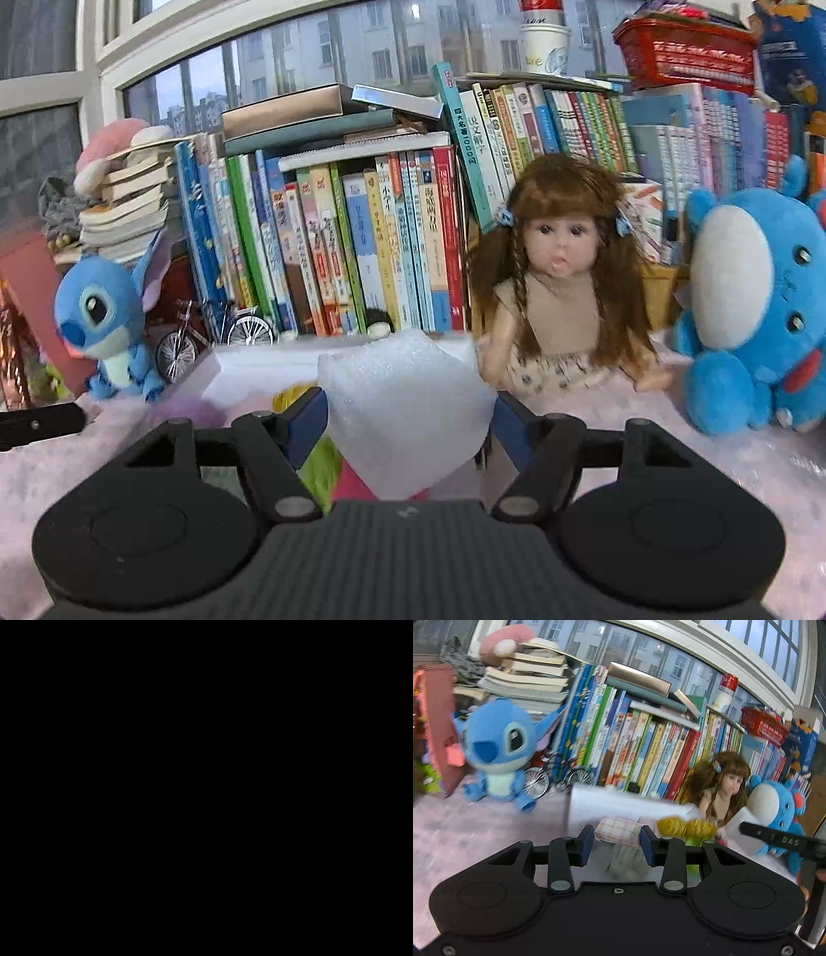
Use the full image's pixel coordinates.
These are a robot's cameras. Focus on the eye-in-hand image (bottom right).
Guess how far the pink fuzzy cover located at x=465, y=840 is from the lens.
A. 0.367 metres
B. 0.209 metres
B
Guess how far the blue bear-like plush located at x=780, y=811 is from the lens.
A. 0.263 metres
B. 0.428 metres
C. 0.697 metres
B
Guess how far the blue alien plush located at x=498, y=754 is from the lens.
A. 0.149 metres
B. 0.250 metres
B
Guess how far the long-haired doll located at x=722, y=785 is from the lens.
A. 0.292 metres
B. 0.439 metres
B
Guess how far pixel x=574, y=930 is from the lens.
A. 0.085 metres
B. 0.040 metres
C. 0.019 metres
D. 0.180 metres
B
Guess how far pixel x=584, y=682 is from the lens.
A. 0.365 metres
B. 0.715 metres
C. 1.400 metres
A
